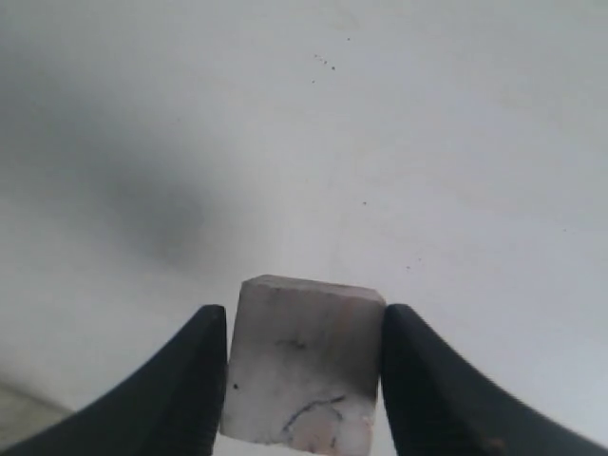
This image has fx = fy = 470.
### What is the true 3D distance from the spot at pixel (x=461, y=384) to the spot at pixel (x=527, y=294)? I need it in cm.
14.2 cm.

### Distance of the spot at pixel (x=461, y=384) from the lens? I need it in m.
0.078 m.

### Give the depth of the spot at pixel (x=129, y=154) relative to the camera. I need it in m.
0.189 m.

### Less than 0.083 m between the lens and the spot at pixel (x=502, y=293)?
Nope.

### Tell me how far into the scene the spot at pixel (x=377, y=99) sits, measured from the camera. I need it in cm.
19.5 cm.

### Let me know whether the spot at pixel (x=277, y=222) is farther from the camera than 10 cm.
Yep.

